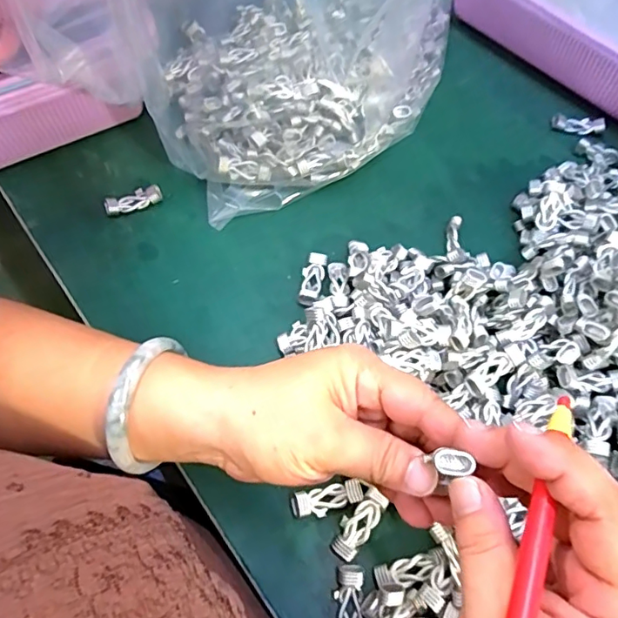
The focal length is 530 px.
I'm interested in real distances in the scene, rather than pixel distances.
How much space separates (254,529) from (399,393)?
0.164m

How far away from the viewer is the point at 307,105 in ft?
1.397

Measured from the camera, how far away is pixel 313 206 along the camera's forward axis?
0.440 m

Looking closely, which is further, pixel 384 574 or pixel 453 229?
pixel 453 229

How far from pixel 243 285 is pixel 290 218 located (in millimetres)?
73

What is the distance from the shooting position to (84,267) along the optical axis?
406mm

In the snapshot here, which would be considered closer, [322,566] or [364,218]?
[322,566]

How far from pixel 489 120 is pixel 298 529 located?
15.57 inches

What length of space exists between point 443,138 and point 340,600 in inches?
14.98

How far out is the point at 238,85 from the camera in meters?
0.431

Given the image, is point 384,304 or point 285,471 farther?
point 384,304

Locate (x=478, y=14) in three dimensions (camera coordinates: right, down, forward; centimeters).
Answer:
(17.0, -29.6, 52.8)

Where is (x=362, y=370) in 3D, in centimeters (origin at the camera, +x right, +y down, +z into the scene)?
(2.4, 2.7, 23.2)

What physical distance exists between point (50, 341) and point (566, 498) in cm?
23.8

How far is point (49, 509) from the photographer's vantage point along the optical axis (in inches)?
7.59

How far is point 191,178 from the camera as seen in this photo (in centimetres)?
44.0

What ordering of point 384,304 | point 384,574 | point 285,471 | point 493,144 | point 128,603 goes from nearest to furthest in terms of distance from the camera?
point 128,603 → point 285,471 → point 384,574 → point 384,304 → point 493,144

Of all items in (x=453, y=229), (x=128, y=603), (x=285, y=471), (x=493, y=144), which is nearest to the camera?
(x=128, y=603)

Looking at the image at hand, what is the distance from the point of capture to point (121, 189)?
1.436 ft

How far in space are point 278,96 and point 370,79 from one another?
0.284 feet

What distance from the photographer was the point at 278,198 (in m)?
0.440

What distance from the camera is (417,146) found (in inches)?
18.58

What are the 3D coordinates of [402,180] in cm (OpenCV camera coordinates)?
(8.1, -11.1, 45.4)
